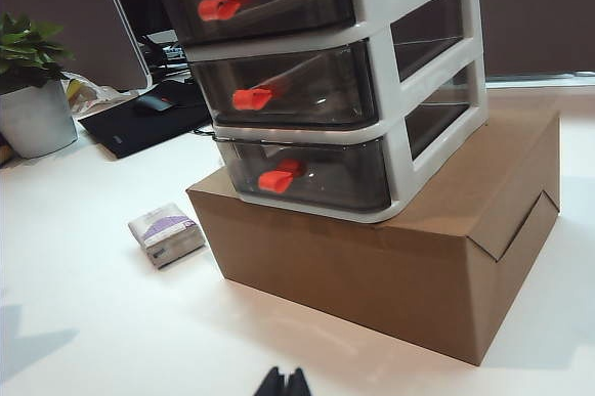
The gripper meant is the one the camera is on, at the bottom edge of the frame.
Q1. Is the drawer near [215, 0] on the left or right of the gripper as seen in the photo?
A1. left

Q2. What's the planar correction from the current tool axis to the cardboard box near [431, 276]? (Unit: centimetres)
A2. right by 6.2 cm, then down by 8.9 cm

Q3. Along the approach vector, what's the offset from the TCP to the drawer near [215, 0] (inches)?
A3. 7.8 in

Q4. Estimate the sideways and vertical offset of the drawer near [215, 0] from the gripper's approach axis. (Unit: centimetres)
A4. left by 5.5 cm, then up by 4.6 cm

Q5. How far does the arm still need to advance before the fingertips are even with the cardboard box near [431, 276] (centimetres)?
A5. 14.1 cm

